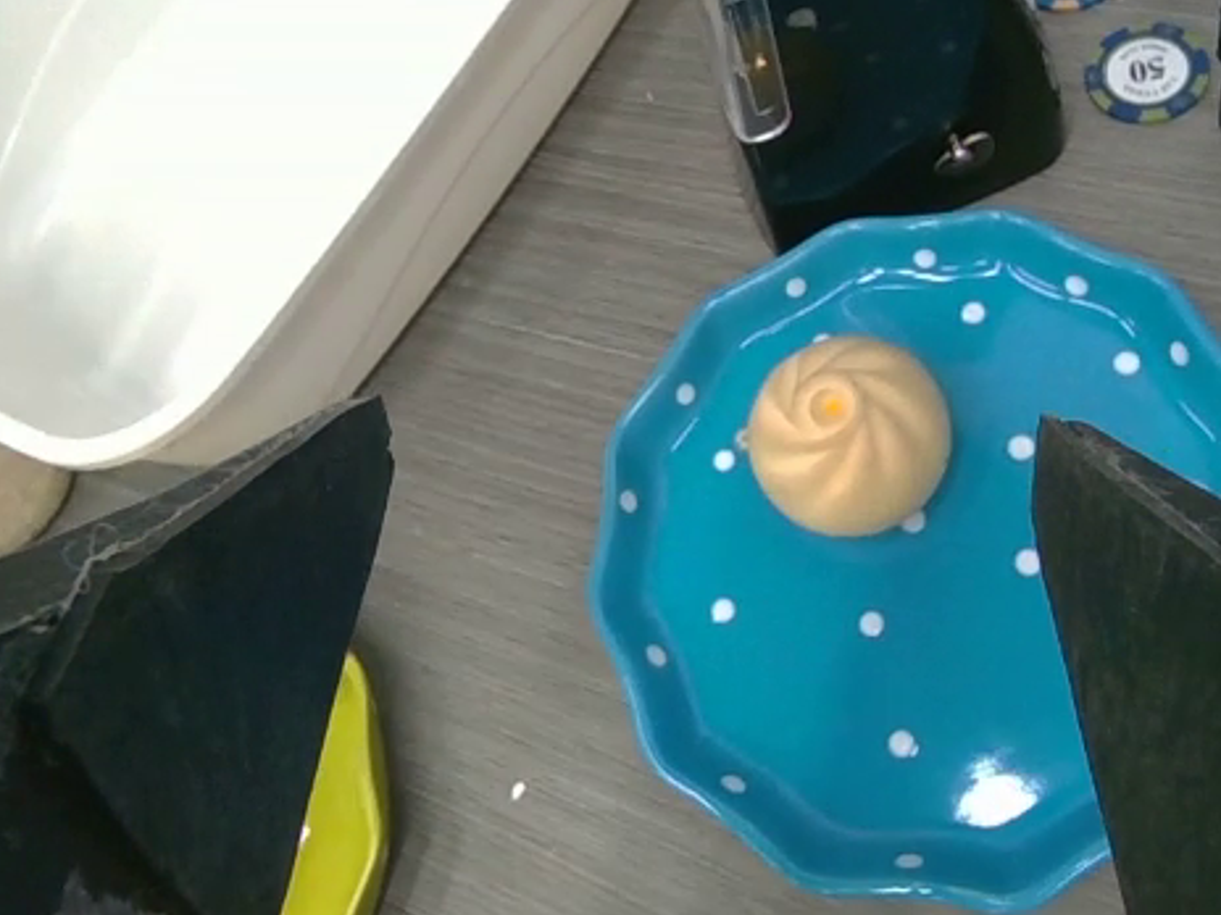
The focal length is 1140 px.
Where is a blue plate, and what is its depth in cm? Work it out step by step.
Position in the image: (840, 661)
Endpoints: (752, 845), (1077, 240)
Size in pixels = √((1077 − 752)² + (845 − 240)²) = 687 px
True size ≈ 19.3 cm
Distance = focal length × true size ÷ size in pixels = 1140 × 19.3 ÷ 687 = 32.0 cm
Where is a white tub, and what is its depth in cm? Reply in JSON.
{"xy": [167, 166], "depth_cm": 51.5}
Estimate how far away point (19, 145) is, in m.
0.519
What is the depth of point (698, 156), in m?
0.428
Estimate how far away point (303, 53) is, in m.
0.519
